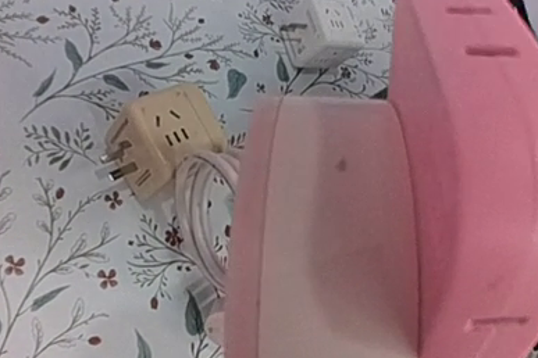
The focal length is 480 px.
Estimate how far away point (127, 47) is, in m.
0.353
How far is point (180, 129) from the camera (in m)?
0.294
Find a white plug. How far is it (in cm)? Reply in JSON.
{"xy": [321, 35], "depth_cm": 42.6}
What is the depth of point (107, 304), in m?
0.280
